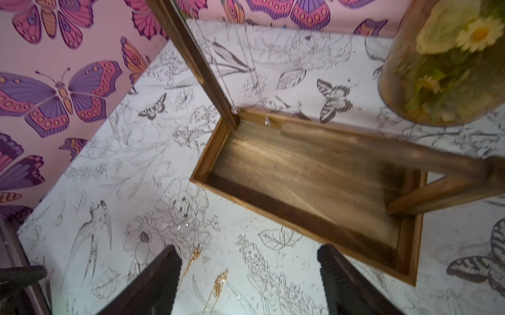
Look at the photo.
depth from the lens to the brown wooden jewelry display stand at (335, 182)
Approximately 26.3 centimeters.

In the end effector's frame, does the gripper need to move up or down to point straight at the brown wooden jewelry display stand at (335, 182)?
Down.

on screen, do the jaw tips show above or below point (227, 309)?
Above.

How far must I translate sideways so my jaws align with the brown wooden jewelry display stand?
12.8 centimeters to the right.

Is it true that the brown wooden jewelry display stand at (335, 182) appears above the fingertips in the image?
Yes.

